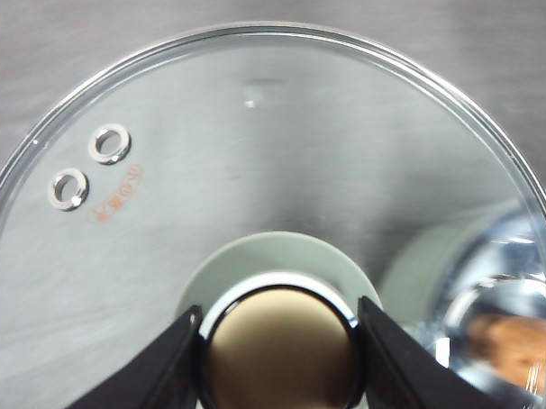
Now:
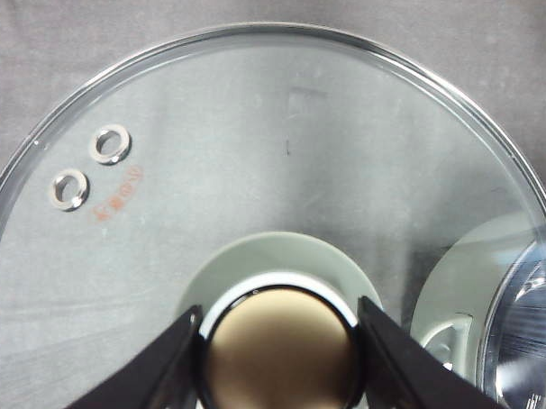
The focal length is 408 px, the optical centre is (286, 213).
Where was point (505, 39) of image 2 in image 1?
[435, 43]
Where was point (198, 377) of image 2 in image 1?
on the gripper
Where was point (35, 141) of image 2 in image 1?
moved
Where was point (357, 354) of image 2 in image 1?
on the gripper
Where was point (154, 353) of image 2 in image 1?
on the gripper
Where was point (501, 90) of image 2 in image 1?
hidden
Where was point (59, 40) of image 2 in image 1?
[1, 91]
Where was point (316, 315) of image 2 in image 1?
moved
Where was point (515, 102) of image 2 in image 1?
hidden
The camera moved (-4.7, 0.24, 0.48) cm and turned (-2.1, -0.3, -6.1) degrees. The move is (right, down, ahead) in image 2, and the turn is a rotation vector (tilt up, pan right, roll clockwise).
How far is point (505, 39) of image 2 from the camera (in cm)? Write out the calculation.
Match in image 1: (435, 43)
Lens distortion: small
Without the rotation = (435, 43) rotated by (2.1, 0.3, 6.1) degrees = (458, 42)
Parallax in x = 458 - 505 = -47 px
Pixels from centre = 458 - 286 = 172 px
Depth = (focal length * move right - pixels from centre * move ahead) / parallax = (408 * (-4.7) - 172 * 0.48) / (-47) = (-1917.6 - 82.56) / (-47) = -2000.16 / (-47) = 42.6 cm
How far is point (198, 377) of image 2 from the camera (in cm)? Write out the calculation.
Match in image 1: it moves with the camera, so can't triangulate
Estimated depth: about 10.3 cm
